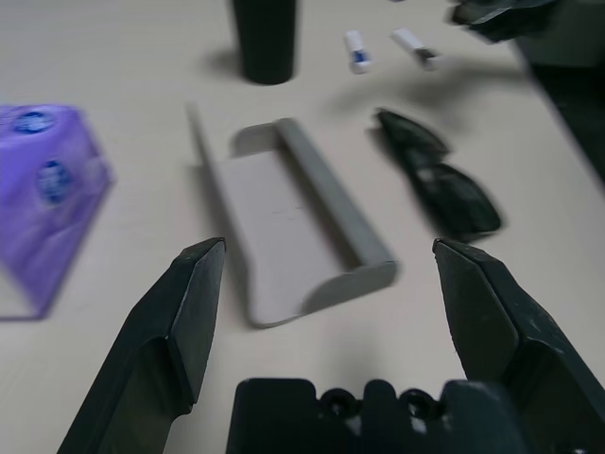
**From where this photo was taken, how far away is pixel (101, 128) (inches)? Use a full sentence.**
From the lens, pixel (101, 128) is about 13.0 in away.

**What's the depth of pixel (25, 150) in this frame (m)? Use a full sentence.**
The estimated depth of pixel (25, 150) from the camera is 0.200 m.

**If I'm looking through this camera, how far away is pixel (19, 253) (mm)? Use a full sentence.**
Pixel (19, 253) sits 179 mm from the camera.

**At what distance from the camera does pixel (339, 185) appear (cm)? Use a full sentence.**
Relative to the camera, pixel (339, 185) sits at a depth of 23.6 cm.

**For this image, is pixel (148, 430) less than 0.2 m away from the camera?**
Yep

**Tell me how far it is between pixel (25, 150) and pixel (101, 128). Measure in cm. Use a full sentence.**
A straight line from pixel (25, 150) to pixel (101, 128) would be 14.2 cm long.

